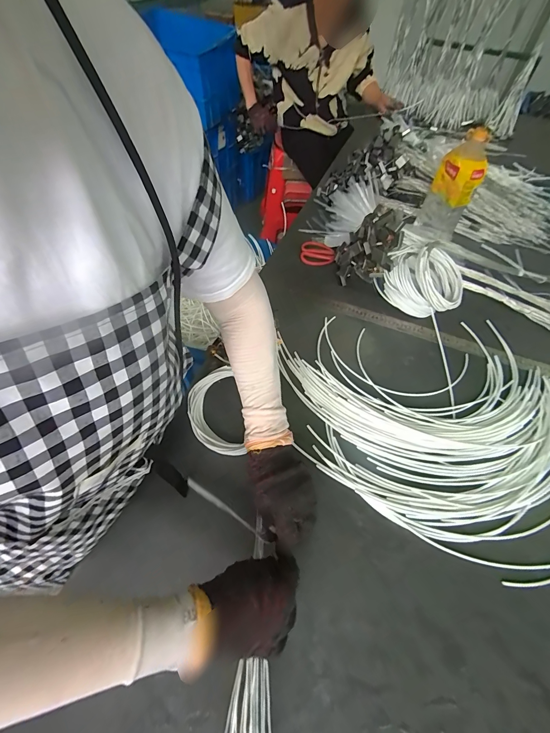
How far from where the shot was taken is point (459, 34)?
61.40 inches

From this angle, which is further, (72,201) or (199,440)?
(199,440)

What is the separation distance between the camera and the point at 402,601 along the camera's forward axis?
0.453 meters

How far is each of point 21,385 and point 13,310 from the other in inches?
1.59

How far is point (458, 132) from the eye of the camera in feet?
5.035

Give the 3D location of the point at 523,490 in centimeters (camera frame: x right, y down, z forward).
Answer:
(42.9, 21.5, 54.9)

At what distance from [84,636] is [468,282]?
0.990 m

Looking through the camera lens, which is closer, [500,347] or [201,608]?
[201,608]

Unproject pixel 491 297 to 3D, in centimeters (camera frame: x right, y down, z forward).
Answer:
(57.0, -18.2, 83.8)

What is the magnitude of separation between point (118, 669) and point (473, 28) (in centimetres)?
243.1

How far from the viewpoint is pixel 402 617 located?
44.2 cm

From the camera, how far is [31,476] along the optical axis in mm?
192

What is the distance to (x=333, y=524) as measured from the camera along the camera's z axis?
1.652 feet

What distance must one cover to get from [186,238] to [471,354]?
72.1 centimetres

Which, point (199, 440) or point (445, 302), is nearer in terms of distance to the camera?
point (199, 440)

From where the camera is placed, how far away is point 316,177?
1.596 metres

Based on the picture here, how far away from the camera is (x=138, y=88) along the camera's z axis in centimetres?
19.6

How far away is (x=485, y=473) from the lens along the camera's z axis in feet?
1.859

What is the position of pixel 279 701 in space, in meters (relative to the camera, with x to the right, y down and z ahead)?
(0.006, 0.408, 0.387)

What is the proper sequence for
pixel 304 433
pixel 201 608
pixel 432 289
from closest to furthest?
pixel 201 608, pixel 304 433, pixel 432 289

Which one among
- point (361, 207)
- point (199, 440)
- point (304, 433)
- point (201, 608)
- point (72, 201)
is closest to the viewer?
point (72, 201)

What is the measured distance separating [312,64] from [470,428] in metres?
1.567

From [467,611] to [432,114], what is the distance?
2.060 meters
